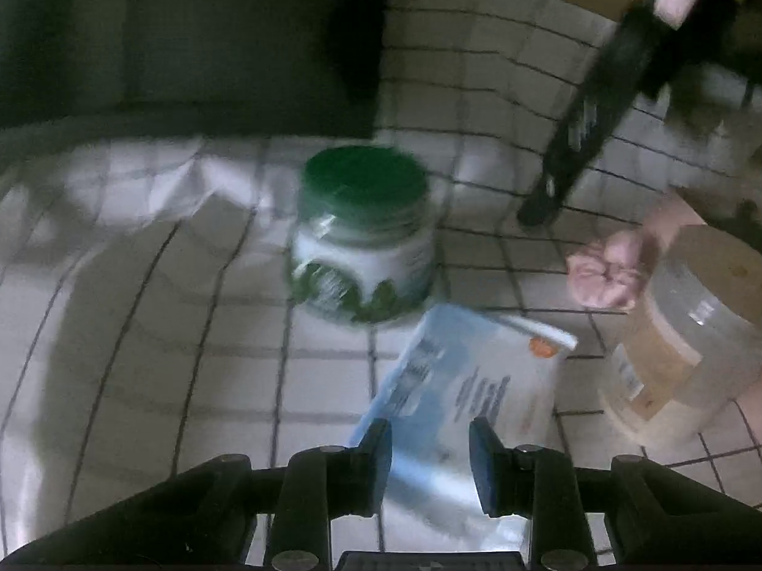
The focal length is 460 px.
the green-lidded jar at (364, 233) breadth ... 6.9 cm
the blue-and-white wipes packet at (466, 365) observed depth ... 22.9 cm
